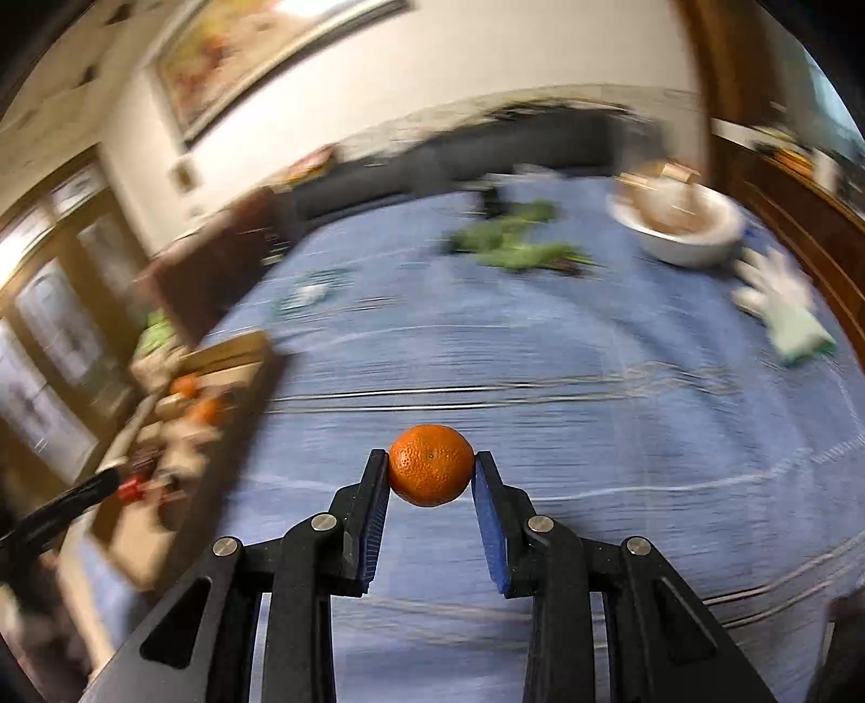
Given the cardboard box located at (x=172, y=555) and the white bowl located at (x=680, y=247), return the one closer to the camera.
The cardboard box is in front.
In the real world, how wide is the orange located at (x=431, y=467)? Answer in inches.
I'd put it at 1.2 in.
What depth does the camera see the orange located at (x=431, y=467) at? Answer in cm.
Maybe 10.8 cm.
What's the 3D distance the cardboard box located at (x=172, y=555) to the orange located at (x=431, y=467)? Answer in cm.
It's about 23.2 cm.
